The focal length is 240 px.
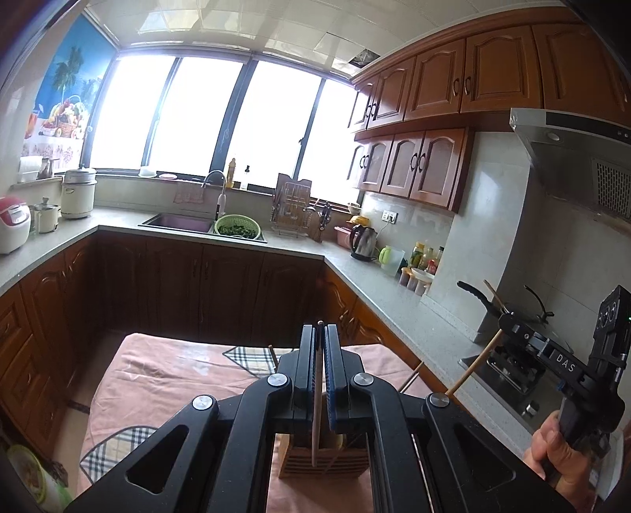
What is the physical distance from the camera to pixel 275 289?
1.465 m

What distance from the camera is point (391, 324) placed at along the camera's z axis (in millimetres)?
847

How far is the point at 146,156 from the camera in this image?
1.475 m

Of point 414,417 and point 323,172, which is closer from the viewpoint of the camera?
point 414,417

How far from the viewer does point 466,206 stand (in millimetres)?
957

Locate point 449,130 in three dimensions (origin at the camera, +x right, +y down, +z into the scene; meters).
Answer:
(0.661, -0.653, 0.967)

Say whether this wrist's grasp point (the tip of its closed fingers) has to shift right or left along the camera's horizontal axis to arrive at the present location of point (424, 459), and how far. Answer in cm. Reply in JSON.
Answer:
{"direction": "right", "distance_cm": 3.3}

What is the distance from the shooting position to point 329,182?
2.120 m

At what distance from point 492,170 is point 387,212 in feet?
3.514

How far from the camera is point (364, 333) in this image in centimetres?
102.6

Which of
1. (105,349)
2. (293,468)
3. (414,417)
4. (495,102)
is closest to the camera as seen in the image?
(414,417)

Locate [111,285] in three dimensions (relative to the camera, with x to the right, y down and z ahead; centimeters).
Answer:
(-119.4, 12.8, 112.0)

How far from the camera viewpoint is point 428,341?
0.745m

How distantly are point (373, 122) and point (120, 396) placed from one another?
182.3 cm

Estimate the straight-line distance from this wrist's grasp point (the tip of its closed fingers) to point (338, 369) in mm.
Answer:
47

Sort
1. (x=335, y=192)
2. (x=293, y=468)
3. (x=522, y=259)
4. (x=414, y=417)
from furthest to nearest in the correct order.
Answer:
(x=335, y=192) > (x=522, y=259) > (x=293, y=468) > (x=414, y=417)

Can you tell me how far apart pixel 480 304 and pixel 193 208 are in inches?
72.71

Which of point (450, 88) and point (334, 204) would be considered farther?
point (334, 204)

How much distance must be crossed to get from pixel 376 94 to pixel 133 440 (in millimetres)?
2006

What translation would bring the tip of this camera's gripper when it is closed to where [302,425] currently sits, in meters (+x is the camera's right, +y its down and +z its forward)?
(-0.003, 0.015, -0.065)

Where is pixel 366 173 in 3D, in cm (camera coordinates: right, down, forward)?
(39.6, -68.6, 180.0)

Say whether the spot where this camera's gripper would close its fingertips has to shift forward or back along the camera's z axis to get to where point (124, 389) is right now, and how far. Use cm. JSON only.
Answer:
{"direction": "forward", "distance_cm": 21.3}

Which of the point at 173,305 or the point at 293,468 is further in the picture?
the point at 173,305

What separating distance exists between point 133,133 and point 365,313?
205.6 centimetres

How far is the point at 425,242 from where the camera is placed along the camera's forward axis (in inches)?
57.40

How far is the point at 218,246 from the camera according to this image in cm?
128.2

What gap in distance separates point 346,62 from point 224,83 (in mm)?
939
